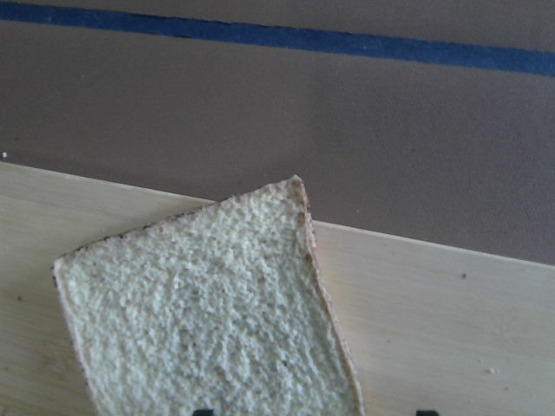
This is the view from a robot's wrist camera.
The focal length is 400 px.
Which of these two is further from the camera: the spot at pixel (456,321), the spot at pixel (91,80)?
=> spot at pixel (91,80)
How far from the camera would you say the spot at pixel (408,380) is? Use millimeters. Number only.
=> 155
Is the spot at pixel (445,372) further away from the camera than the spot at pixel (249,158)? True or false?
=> false
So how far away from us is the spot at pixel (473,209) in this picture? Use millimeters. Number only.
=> 168
